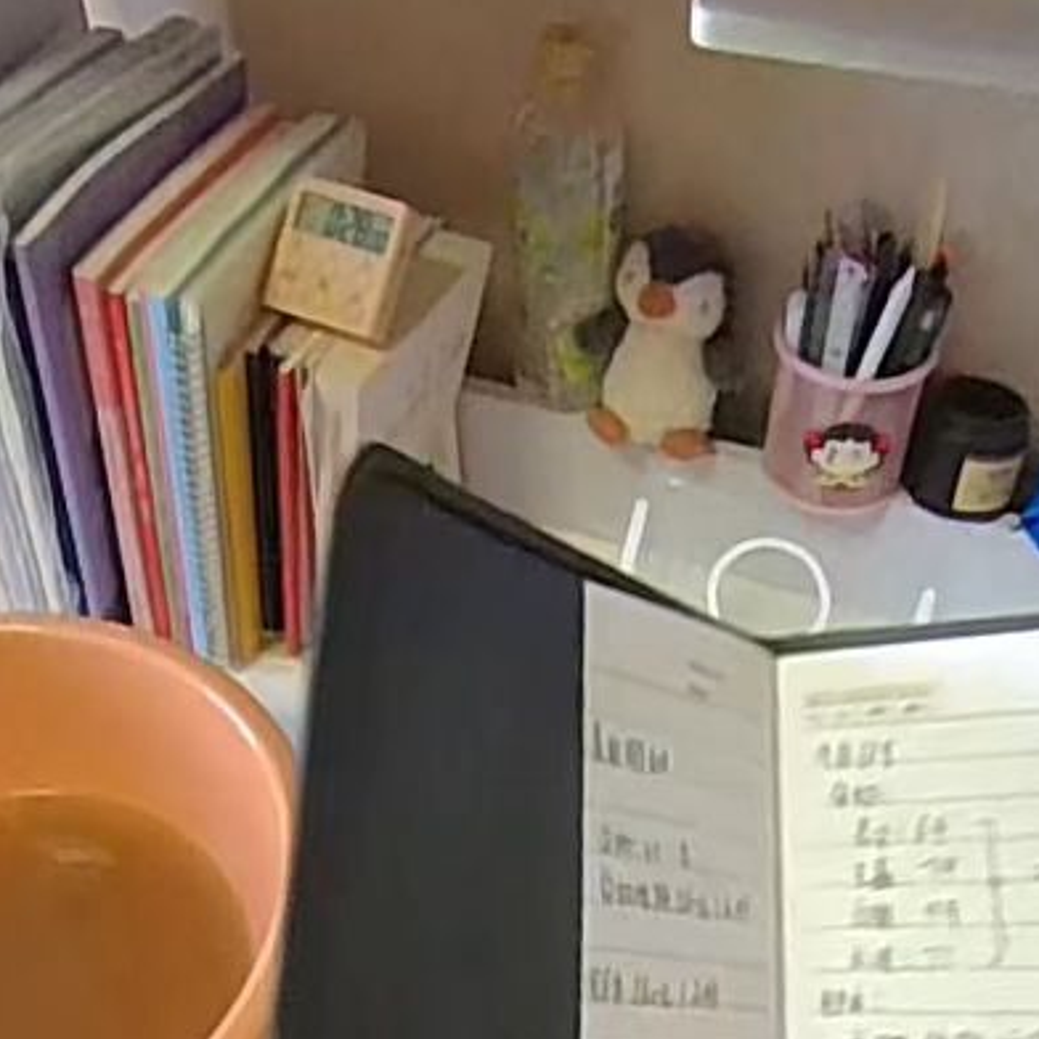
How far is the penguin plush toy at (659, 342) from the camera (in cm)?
84.9
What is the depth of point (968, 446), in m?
0.81
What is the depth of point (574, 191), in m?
0.80
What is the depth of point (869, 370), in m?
0.77
